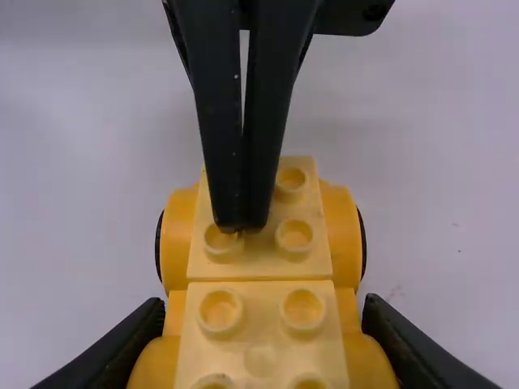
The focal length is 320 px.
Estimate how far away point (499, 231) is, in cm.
12.0
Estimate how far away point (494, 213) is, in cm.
12.5
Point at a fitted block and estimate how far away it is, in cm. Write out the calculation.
Location: (258, 334)
Edge pixels: (182, 334), (340, 334)
Span in the image = 340 − 182 = 158 px
True span ≈ 3.1 cm
Depth = focal length × true span ÷ span in the image = 320 × 3.1 ÷ 158 = 6.3 cm
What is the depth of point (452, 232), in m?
0.120
